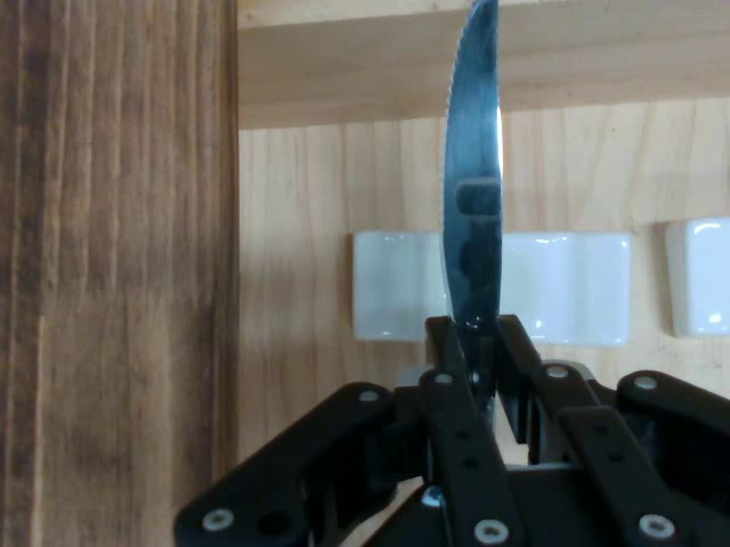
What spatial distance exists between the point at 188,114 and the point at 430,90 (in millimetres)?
104

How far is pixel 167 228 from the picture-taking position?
0.183m

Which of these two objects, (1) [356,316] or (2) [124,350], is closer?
(2) [124,350]

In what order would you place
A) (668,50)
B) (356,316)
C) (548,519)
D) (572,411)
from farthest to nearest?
(356,316), (668,50), (572,411), (548,519)

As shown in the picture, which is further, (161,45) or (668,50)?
(668,50)

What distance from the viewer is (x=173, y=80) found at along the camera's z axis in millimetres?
189

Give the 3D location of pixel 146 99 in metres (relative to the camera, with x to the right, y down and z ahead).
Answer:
(-0.060, -0.047, 0.189)

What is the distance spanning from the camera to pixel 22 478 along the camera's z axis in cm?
18.0

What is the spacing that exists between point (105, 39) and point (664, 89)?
19.9 cm

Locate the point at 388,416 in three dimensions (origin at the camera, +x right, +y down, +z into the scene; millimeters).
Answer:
(4, 29, 138)

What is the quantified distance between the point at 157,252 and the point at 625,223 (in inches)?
7.12

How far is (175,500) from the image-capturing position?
6.83 inches

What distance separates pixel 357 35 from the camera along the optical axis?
0.213 meters

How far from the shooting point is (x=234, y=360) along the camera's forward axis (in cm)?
18.6

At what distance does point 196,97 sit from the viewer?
0.187 m

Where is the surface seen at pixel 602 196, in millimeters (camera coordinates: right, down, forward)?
(94, -30, 275)

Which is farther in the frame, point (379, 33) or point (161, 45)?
point (379, 33)

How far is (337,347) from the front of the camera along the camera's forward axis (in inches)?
11.05

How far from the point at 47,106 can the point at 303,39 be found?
77 millimetres

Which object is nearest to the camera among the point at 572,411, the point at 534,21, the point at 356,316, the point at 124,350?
the point at 572,411

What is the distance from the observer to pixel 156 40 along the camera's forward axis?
0.191 meters

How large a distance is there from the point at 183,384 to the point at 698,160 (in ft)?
0.699

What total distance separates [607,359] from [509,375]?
115 millimetres
